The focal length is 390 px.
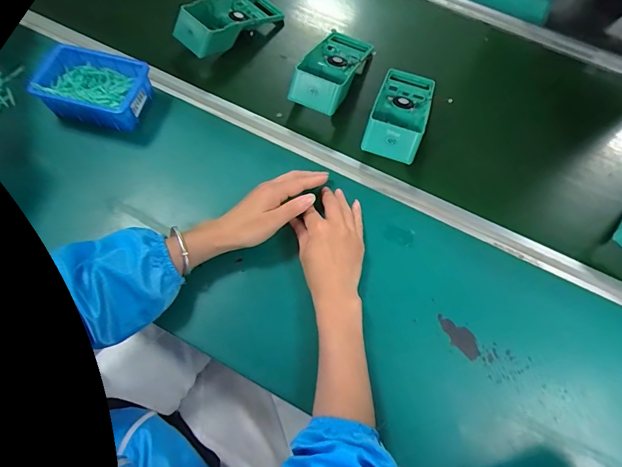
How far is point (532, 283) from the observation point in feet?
1.701

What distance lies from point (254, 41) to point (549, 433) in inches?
27.19

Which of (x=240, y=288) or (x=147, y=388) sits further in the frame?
(x=147, y=388)

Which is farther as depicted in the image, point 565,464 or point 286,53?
point 286,53

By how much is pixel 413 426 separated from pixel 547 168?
22.30 inches

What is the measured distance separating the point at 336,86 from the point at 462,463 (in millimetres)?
507

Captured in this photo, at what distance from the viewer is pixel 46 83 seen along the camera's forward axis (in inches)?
21.93

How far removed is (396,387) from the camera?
1.505ft

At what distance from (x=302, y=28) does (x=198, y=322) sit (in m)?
0.515

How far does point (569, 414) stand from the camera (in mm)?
457

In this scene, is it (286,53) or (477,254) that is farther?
(286,53)

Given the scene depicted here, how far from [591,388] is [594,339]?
6.2 cm

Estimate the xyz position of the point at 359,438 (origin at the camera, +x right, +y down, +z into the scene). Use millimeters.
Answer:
(45, 193, 369)

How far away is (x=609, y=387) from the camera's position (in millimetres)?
470

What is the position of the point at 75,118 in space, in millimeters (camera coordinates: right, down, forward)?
(-343, -167, 572)

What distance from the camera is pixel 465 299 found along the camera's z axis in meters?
0.502

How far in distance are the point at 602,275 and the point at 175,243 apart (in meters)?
0.565

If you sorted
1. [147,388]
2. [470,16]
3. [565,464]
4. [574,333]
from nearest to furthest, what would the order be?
[565,464]
[574,333]
[147,388]
[470,16]

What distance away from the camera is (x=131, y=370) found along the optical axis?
1.797 feet

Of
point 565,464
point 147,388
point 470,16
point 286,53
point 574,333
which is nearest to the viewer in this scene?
point 565,464

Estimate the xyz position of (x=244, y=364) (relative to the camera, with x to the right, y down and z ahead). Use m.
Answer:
(-0.078, 0.154, 0.464)

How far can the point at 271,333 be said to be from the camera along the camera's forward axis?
18.97 inches

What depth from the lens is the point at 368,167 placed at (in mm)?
579
